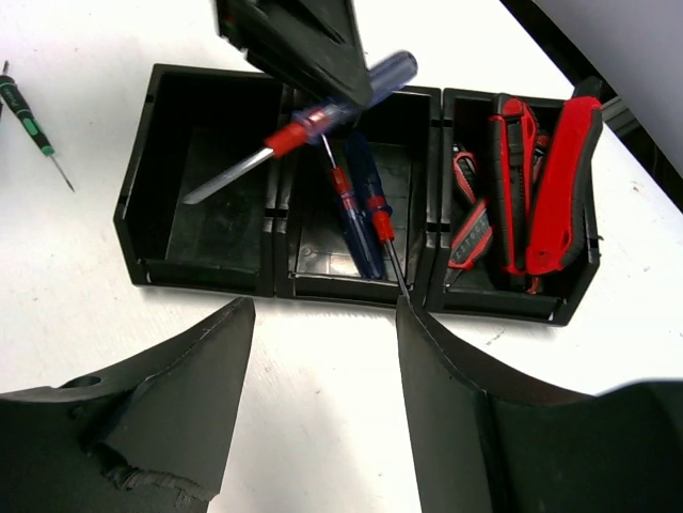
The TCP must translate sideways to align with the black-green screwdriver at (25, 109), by 31.0 centimeters left.
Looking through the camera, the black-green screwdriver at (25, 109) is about 41.0 centimeters away.
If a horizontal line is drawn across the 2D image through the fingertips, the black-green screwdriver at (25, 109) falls above it.
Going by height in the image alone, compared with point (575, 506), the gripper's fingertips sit higher.
